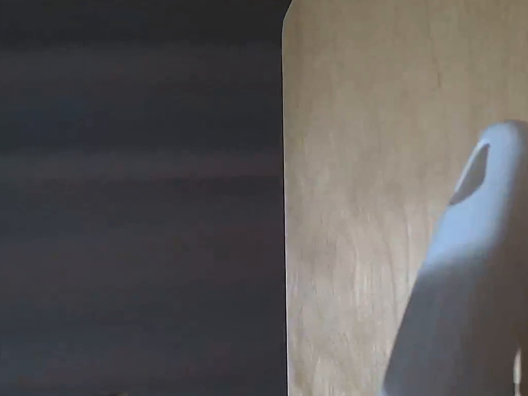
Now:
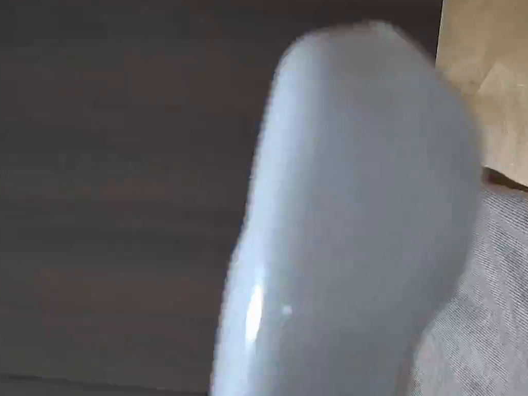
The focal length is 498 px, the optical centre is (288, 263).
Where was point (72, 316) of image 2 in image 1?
out of view
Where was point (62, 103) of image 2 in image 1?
out of view
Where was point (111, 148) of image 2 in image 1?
[20, 341]
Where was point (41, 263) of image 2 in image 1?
out of view
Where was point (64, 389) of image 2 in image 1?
out of view
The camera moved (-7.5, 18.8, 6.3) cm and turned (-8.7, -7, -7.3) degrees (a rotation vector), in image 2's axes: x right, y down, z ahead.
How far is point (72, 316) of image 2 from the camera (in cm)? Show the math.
Match in image 1: out of view, so can't triangulate
Depth by eye: about 119.2 cm
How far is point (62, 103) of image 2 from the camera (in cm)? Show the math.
Match in image 1: out of view, so can't triangulate
Depth by eye: about 103.6 cm
